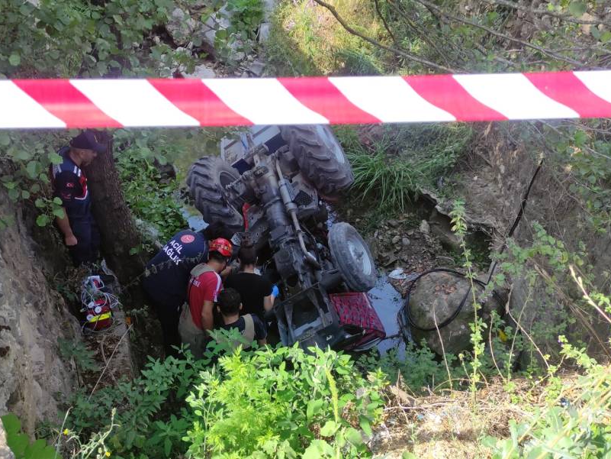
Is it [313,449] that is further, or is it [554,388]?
[554,388]

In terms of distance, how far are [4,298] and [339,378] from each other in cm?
168

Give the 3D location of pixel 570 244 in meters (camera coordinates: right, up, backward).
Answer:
(1.95, -0.11, -4.27)

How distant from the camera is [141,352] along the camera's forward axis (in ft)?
14.0

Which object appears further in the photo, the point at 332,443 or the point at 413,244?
the point at 413,244

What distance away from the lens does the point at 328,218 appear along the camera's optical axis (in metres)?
6.48

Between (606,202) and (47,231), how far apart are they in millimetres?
3804

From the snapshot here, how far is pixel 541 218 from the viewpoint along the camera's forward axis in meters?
4.54

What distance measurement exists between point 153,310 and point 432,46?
3.08 metres

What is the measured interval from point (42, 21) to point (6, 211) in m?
1.28

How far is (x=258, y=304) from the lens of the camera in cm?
445

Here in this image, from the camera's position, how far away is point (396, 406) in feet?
8.18

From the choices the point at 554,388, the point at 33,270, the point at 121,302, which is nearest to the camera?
the point at 554,388

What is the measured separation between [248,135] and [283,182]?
49.4 inches

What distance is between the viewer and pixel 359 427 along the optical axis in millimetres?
2204

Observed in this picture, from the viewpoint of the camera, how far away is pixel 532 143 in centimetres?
359

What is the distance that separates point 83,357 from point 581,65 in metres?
3.13

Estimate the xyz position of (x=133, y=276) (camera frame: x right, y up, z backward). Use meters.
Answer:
(-1.48, -0.41, -4.73)

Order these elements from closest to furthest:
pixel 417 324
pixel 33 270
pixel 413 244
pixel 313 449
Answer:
pixel 313 449 → pixel 33 270 → pixel 417 324 → pixel 413 244

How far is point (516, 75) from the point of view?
2.11 meters

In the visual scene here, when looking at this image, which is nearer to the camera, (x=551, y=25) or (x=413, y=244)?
(x=551, y=25)

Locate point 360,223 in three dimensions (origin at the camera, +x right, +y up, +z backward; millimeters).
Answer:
(640, 72, -6638)

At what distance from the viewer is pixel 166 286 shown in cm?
436
